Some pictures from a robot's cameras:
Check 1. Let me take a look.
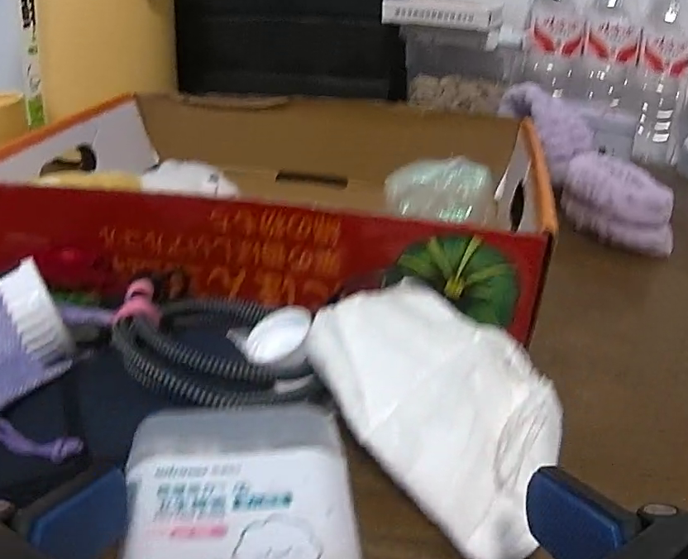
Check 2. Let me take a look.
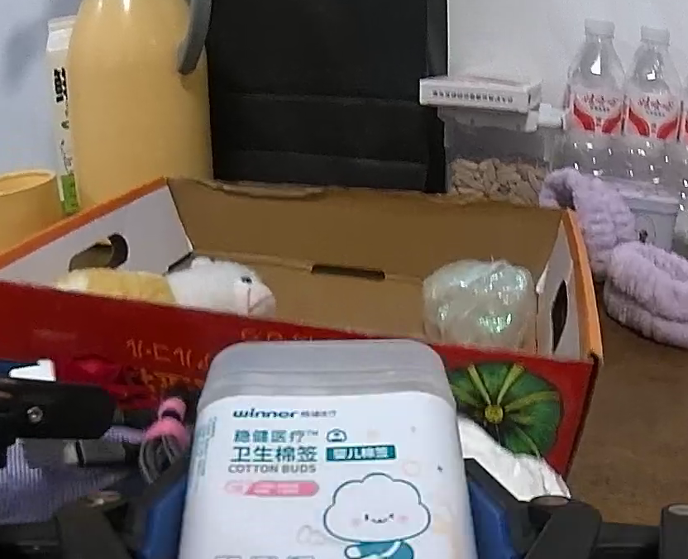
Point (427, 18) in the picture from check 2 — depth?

It's roughly 54.3 centimeters from the lens.

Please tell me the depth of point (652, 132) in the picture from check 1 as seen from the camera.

61.9 centimeters or so.

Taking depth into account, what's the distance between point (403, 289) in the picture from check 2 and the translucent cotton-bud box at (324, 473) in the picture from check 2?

Approximately 35.5 centimeters.

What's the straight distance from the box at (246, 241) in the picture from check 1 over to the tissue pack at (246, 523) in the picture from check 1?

I'd say 15.3 centimeters.

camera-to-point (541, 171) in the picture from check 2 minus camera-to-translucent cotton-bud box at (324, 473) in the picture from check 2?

Point (541, 171) in the picture from check 2 sits 44.2 centimeters further back.

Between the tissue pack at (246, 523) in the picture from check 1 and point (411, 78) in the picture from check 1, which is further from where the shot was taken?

point (411, 78) in the picture from check 1

